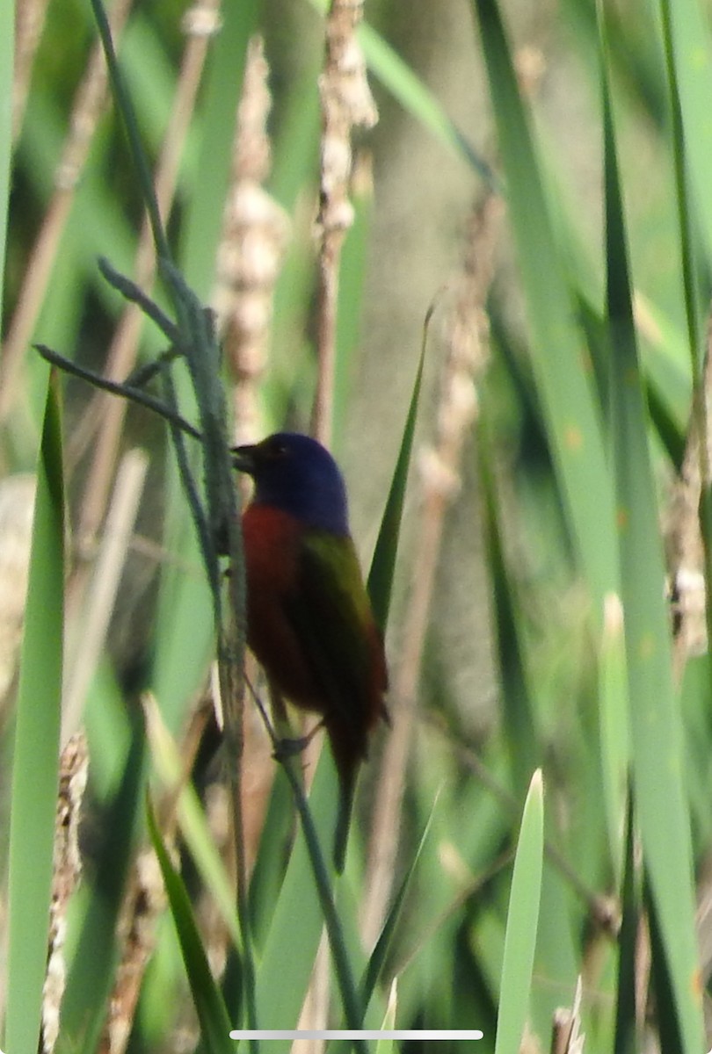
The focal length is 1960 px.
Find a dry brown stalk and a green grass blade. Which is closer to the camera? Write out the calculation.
Dry brown stalk: pixel (431, 545), depth ~ 66.6 cm
Green grass blade: pixel (395, 509), depth ~ 57.4 cm
Comparison: 57.4 < 66.6
Answer: green grass blade
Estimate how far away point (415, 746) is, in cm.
66.6
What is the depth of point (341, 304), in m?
0.64
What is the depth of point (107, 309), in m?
0.69
